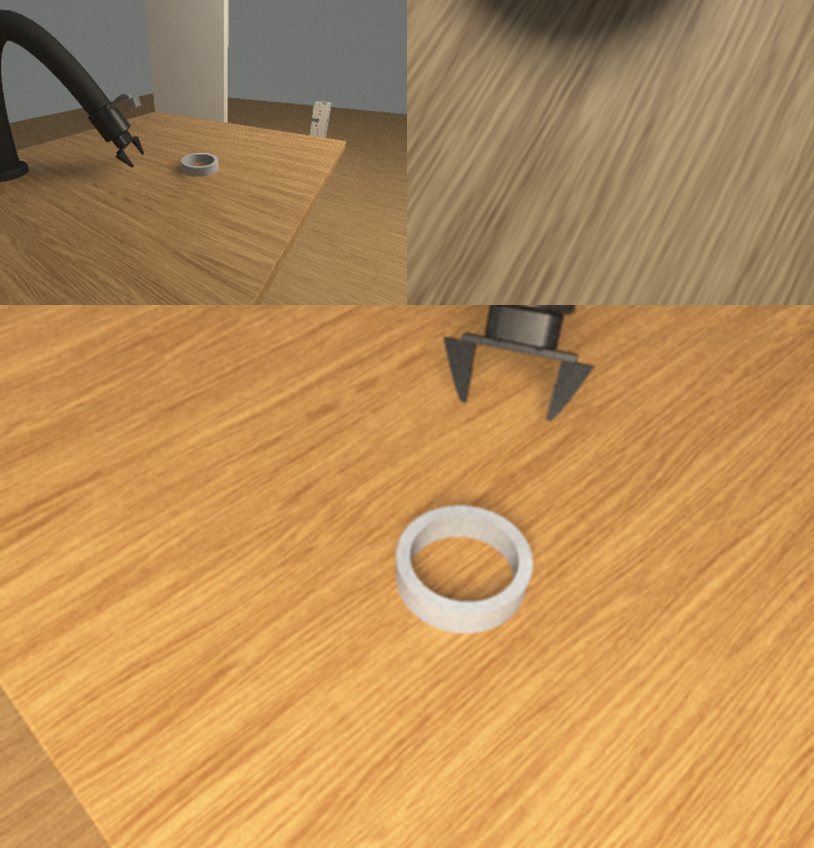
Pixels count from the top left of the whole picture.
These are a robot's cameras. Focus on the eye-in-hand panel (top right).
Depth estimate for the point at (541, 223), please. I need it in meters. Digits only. 0.169
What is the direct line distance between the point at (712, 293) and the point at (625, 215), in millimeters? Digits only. 34
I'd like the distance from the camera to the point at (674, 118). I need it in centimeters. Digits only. 16.9
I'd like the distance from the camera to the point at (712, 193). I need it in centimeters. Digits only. 16.2
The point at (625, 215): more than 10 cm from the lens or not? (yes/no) yes
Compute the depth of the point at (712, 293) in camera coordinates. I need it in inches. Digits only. 6.1
